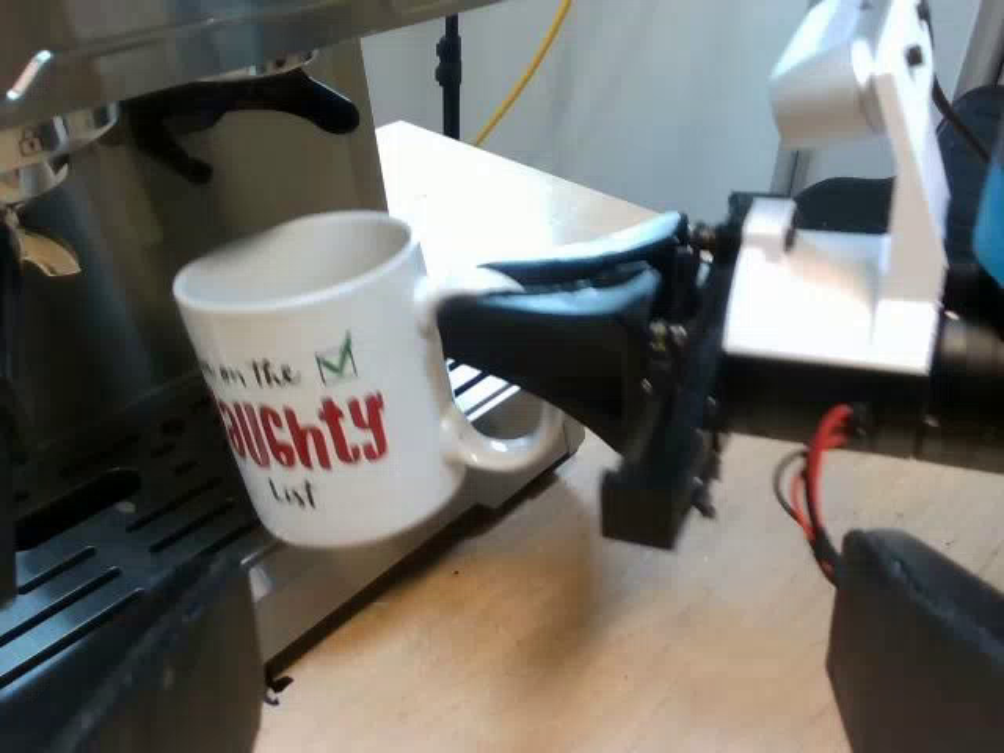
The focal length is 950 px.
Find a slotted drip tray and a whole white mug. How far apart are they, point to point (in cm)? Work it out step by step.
Slotted drip tray: at (94, 549), depth ≈ 34.4 cm
Whole white mug: at (306, 392), depth ≈ 28.1 cm
Offset across the image ≈ 10.5 cm
Depth offset = 34.4 - 28.1 = 6.3 cm
Straight-line distance = √(offset across the image² + depth offset²) = √(10.5² + 6.3²) = 12.2 cm
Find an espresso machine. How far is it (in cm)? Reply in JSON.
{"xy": [94, 189], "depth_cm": 36.0}
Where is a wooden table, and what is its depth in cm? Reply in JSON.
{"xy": [628, 659], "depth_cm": 38.6}
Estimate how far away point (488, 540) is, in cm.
43.6
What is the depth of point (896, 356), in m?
0.241
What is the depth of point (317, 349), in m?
0.273
